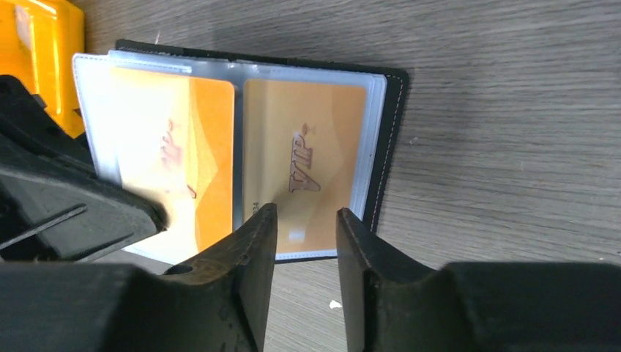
Question: I need the distance from the fingertips to the tan credit card @ x=302, y=116.
Options: 2.7 inches | 1.8 inches
Answer: 1.8 inches

